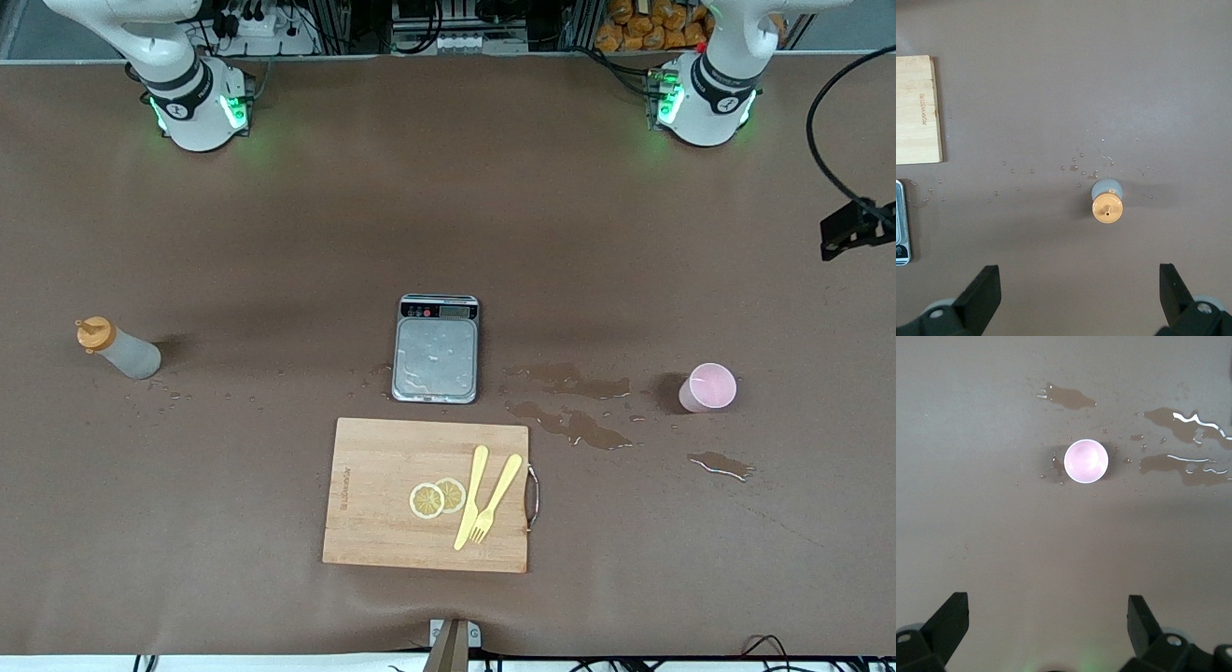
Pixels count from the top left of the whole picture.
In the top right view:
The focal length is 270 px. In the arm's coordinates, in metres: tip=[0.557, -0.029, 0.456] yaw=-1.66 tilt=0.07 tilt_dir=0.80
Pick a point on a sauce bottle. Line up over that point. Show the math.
Sauce bottle: at (1107, 202)
Spot straight below the gripper: (1102, 181)
Offset right in the picture ≈ 0.012 m
Offset up in the picture ≈ -0.020 m
Picture right, in the arm's axes = (cos(yaw), sin(yaw)) = (cos(-1.66), sin(-1.66)) = (-0.089, -0.996)
Picture up, in the arm's axes = (-sin(yaw), cos(yaw)) = (0.996, -0.089)
Move = offset right * picture right + offset up * picture up = 0.012 * (-0.089, -0.996) + (-0.020) * (0.996, -0.089) = (-0.021, -0.010) m
Goal = tip + move = (0.557, -0.029) + (-0.021, -0.010) = (0.536, -0.039) m
Distance to move = sqrt((-0.021)^2 + (-0.010)^2) = 0.023 m
Lined up before the move (within 0.02 m)? 0.023 >= 0.02, so no
